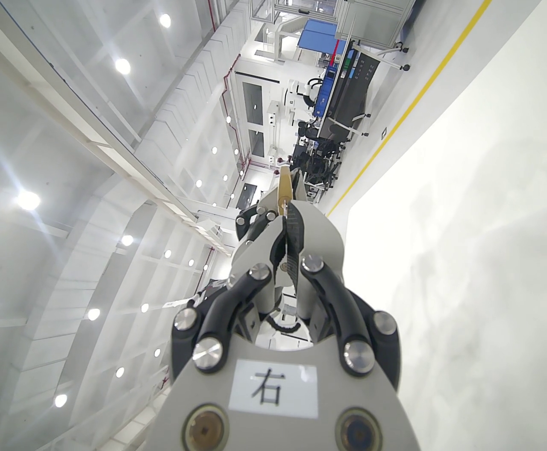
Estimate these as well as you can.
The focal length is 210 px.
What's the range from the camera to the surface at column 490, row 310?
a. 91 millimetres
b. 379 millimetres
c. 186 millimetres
c.
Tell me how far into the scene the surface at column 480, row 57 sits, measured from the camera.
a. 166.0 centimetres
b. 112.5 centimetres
b.
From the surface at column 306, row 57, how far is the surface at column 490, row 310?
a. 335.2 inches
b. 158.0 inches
a.
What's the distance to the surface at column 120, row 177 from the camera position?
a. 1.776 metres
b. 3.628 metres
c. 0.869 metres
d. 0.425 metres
b.
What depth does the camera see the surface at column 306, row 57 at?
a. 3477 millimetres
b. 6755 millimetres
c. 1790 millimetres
b.
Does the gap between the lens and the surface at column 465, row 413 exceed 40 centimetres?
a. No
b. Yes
a.
